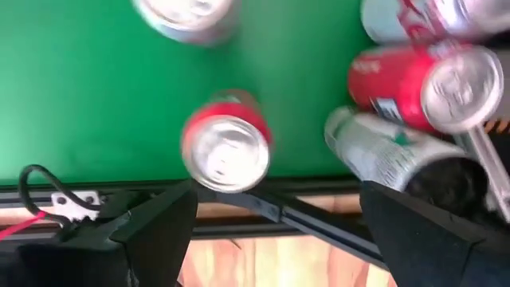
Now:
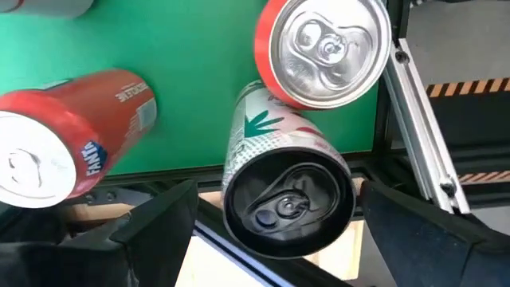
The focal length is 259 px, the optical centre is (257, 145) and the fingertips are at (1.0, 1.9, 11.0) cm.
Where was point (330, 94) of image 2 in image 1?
[451, 122]
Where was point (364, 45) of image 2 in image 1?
[477, 92]
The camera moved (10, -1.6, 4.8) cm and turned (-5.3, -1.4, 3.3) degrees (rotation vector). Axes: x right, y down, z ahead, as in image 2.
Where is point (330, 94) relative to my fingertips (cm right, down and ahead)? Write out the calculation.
Match in image 1: (451, 122)
Lens distortion: small
Without the rotation = (451, 122) rotated by (5.3, 1.4, -3.3) degrees = (462, 85)
Disparity in x = 462 - 330 = 132 px
Pixels from centre = 462 - 257 = 205 px
Depth = (focal length * move right - pixels from centre * move ahead) / disparity = (259 * 10 - 205 * 4.8) / 132 = (2590 - 984) / 132 = 1606 / 132 = 12.2 cm
Right of the camera = (x - centre x) * depth / focal length = (330 - 257) * 12.2 / 259 = 3.4 cm
Down from the camera = (y - centre y) * depth / focal length = (94 - 145) * 12.2 / 259 = -2.4 cm
From the fingertips = (right, down, depth) - fingertips = (3.4, -2.4, 12.2) - (1.0, 1.9, 11.0) = (2.4, -4.3, 1.2) cm
Would closing now pinch that exact spot? no
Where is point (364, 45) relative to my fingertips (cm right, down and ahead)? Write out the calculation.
Match in image 1: (477, 92)
Lens distortion: small
Without the rotation = (477, 92) rotated by (5.3, 1.4, -3.3) degrees = (490, 51)
Disparity in x = 490 - 364 = 126 px
Pixels from centre = 490 - 257 = 233 px
Depth = (focal length * move right - pixels from centre * move ahead) / disparity = (259 * 10 - 233 * 4.8) / 126 = (2590 - 1118.4) / 126 = 1471.6 / 126 = 11.7 cm
Right of the camera = (x - centre x) * depth / focal length = (364 - 257) * 11.7 / 259 = 4.8 cm
Down from the camera = (y - centre y) * depth / focal length = (45 - 145) * 11.7 / 259 = -4.5 cm
From the fingertips = (right, down, depth) - fingertips = (4.8, -4.5, 11.7) - (1.0, 1.9, 11.0) = (3.8, -6.4, 0.7) cm
Would closing now pinch that exact spot? no
